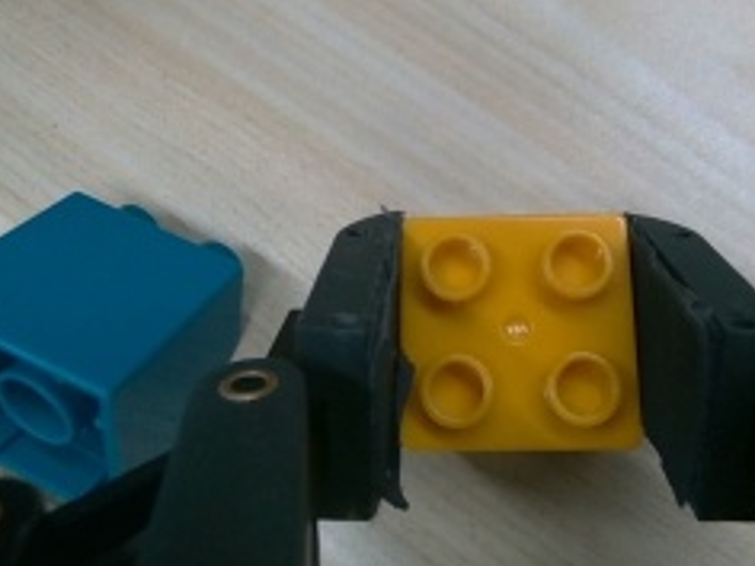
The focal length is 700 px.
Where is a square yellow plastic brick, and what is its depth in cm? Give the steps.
Location: (516, 286)
Endpoints: (518, 220), (522, 450)
Size in pixels = √((522 − 518)² + (450 − 220)²) = 230 px
True size ≈ 2.8 cm
Depth = focal length × true size / size in pixels = 700 × 2.8 / 230 = 8.5 cm
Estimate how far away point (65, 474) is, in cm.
8.3
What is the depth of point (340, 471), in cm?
7.4
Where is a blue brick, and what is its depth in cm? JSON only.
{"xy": [78, 321], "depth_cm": 7.7}
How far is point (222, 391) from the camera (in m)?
0.07
